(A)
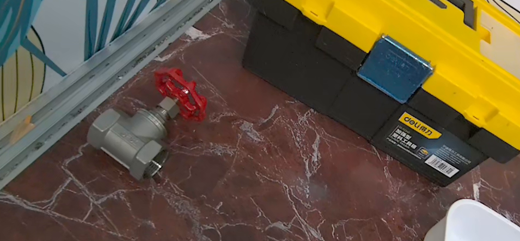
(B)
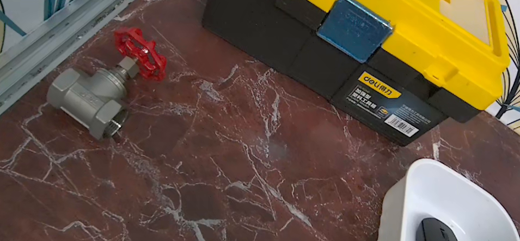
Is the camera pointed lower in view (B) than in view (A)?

yes

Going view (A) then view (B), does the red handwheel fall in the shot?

no

